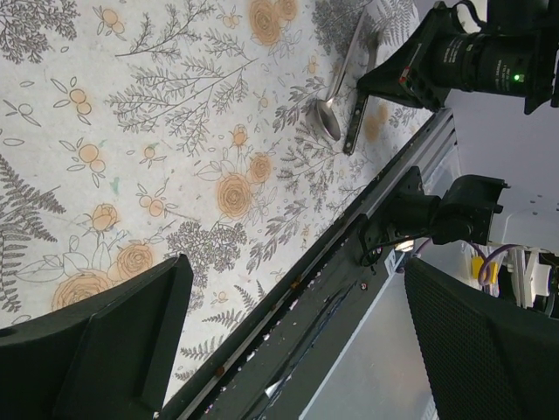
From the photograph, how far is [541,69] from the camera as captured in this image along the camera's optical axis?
0.325 metres

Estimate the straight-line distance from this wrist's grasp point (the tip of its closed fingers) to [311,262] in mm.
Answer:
294

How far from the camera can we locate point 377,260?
20.97 inches

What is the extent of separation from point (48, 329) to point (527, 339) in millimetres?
93

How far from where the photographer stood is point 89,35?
10.00 inches

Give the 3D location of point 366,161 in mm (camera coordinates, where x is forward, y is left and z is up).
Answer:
(514, -121, 67)

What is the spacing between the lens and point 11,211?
0.227 meters

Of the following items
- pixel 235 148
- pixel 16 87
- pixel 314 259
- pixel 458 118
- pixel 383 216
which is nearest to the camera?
pixel 16 87

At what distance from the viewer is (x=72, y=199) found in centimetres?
25.1

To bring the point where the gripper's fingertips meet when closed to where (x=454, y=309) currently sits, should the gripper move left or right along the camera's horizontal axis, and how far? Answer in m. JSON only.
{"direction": "right", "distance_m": 0.040}

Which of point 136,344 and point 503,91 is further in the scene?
point 503,91

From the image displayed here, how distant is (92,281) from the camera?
0.856 feet

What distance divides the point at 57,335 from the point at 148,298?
39 mm

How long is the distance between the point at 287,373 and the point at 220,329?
114 millimetres

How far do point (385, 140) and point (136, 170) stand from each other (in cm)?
38.3

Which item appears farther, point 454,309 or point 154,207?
point 154,207

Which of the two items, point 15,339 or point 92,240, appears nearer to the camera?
point 15,339

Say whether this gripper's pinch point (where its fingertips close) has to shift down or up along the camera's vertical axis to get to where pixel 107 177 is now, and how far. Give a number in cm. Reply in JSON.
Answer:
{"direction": "up", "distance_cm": 4.3}

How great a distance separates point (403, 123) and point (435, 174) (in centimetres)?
15.1

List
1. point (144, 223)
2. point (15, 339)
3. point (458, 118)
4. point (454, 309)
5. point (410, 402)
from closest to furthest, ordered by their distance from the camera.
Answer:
point (15, 339)
point (454, 309)
point (144, 223)
point (410, 402)
point (458, 118)

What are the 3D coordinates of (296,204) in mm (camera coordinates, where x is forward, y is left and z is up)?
(412, -19, 6)

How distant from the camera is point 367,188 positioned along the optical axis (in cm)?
52.2

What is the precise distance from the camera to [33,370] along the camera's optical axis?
0.213 feet

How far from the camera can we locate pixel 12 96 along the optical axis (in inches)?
8.87

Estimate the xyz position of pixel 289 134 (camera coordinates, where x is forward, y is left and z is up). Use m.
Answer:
(0.398, -0.011, 0.080)

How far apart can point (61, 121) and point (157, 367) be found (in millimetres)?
193

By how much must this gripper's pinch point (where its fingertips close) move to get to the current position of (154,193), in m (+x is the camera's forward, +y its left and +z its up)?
(0.142, 0.101, 0.033)
